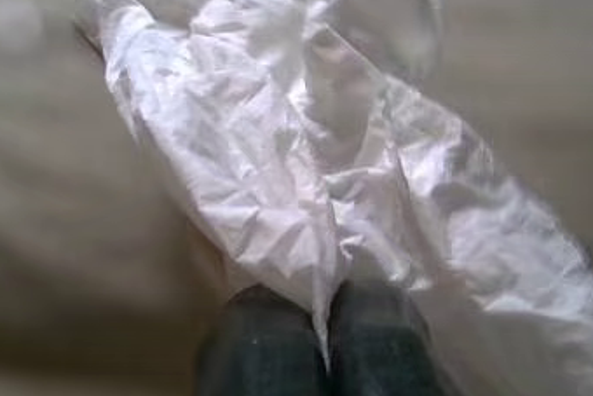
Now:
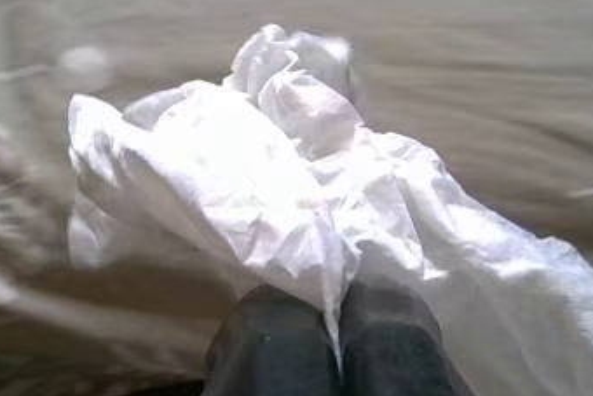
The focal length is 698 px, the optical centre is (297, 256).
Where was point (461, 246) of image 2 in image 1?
moved
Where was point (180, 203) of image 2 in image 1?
moved
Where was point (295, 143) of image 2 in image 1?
moved
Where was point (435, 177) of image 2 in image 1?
moved
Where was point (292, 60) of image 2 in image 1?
moved
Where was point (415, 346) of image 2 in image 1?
on the gripper
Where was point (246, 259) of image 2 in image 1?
moved
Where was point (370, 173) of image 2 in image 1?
moved
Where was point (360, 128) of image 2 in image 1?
moved
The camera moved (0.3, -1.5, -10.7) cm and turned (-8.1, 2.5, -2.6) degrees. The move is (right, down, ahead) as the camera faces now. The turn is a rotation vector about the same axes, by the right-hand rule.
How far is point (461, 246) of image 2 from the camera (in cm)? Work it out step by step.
Match in image 1: it moved, so can't triangulate
Estimated depth ≈ 10.3 cm
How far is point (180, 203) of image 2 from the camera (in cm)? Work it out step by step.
Match in image 1: it moved, so can't triangulate
Estimated depth ≈ 9.5 cm
